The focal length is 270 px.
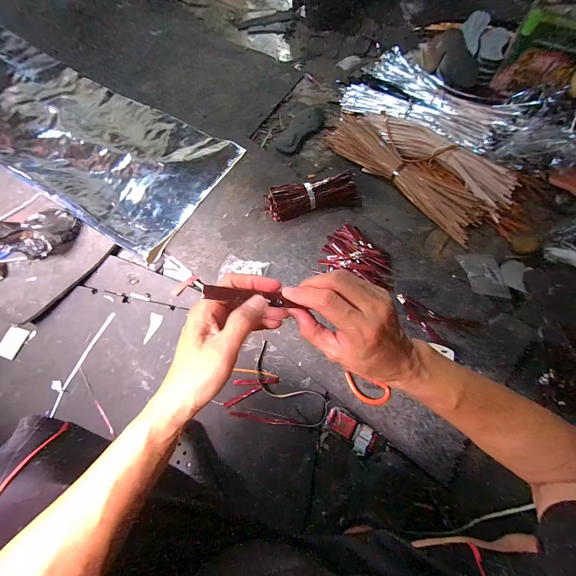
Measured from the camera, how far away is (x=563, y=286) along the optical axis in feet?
2.466

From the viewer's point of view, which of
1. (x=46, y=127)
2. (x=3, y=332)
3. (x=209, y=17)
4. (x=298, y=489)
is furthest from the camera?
(x=209, y=17)

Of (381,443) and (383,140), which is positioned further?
(383,140)

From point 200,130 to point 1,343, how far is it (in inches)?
32.32

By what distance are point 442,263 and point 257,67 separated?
1.001 m

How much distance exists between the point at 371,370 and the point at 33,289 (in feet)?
2.901

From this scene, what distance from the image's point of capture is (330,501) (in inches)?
21.87

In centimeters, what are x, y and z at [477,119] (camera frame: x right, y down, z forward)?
(59.1, -52.4, 83.6)

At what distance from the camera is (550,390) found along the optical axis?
61.8 centimetres

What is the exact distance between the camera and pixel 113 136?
958 mm

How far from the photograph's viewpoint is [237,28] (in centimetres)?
117.3

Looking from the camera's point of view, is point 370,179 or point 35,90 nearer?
point 370,179

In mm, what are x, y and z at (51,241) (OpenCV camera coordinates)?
(-656, -128, 744)

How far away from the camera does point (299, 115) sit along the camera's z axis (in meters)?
0.957

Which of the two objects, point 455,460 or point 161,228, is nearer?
point 455,460

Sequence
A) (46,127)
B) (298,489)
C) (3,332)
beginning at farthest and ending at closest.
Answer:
(46,127)
(3,332)
(298,489)

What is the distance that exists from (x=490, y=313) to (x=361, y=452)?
1.463 ft

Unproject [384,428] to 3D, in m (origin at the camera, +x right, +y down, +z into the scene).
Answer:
(0.214, 0.313, 0.596)

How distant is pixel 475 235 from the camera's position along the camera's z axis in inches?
29.67

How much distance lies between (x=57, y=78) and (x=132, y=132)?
0.456 meters

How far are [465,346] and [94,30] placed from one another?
1805mm

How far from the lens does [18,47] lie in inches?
41.02

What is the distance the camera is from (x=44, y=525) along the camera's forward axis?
0.213 m
